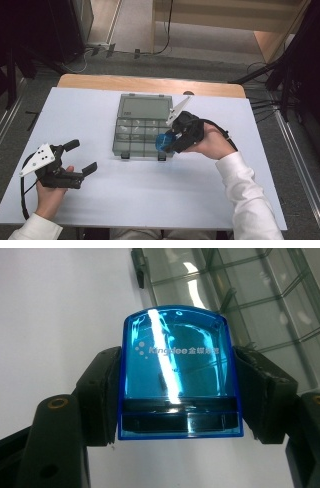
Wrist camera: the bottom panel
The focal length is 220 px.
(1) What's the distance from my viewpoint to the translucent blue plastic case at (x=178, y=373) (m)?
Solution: roughly 0.086 meters
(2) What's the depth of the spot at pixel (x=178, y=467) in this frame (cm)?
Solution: roughly 18.9 centimeters
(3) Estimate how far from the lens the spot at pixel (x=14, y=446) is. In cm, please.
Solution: roughly 6.6 centimeters
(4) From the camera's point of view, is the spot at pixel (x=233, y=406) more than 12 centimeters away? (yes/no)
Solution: no
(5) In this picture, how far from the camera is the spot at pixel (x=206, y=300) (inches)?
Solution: roughly 8.6 inches
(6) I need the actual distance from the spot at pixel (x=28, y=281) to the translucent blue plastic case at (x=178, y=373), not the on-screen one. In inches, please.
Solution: roughly 9.3 inches
